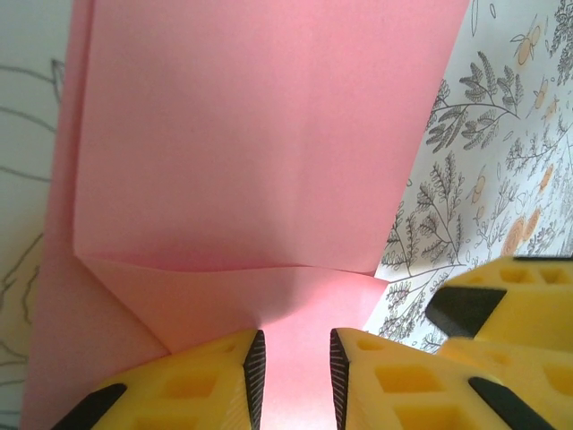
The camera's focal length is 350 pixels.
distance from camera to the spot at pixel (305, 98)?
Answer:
7.9 centimetres
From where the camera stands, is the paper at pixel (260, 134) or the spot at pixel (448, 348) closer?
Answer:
the paper at pixel (260, 134)
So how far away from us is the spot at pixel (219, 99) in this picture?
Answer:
6.5 centimetres
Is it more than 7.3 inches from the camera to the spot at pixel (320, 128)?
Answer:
no
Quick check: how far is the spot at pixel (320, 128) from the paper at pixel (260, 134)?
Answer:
1.8 centimetres
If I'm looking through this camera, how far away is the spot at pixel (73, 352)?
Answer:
6.2 centimetres
